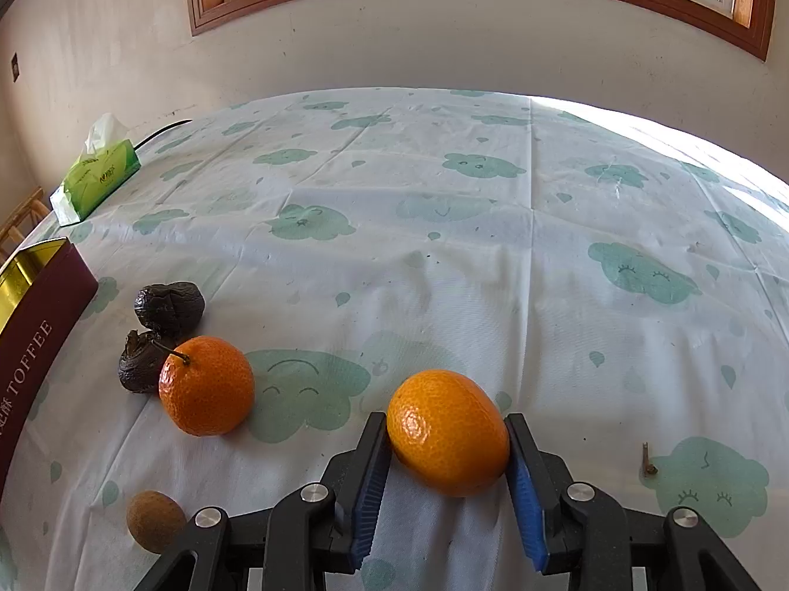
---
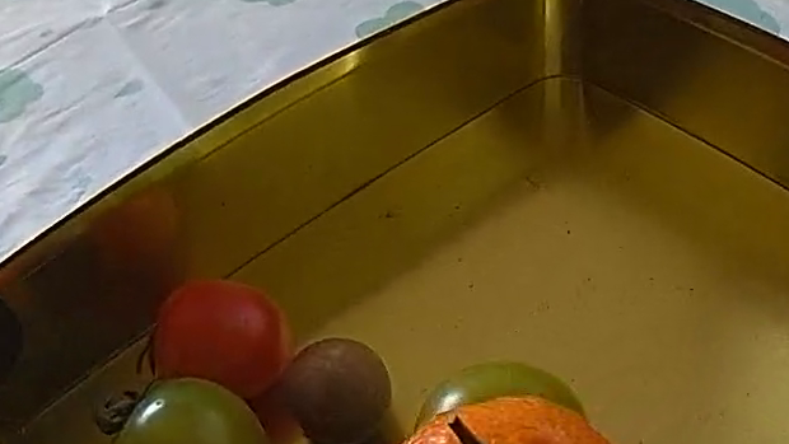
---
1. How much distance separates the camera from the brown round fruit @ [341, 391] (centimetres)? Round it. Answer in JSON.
{"estimate_cm": 17}
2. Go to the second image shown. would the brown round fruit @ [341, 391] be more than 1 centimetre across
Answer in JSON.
{"estimate": true}
